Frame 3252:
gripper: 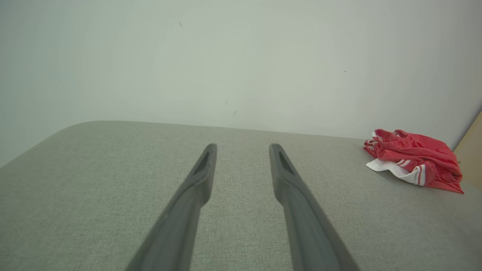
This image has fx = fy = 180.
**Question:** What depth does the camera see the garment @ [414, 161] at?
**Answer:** 14.5 in.

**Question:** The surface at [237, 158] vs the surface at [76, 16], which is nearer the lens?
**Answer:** The surface at [237, 158].

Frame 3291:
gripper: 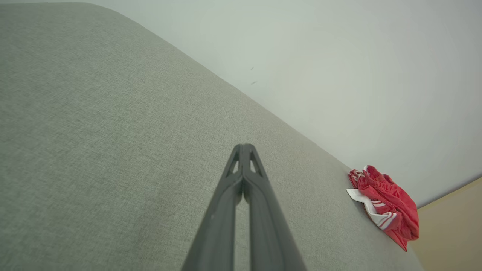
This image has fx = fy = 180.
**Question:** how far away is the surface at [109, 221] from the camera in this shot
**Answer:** 5.5 in.

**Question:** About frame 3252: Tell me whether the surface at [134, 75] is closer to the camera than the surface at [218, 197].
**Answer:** No.

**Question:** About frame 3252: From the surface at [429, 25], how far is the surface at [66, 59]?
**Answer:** 45.8 in.

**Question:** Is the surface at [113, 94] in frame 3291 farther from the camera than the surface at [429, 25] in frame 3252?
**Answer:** No.

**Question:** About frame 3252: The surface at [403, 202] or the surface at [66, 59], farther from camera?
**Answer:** The surface at [66, 59].

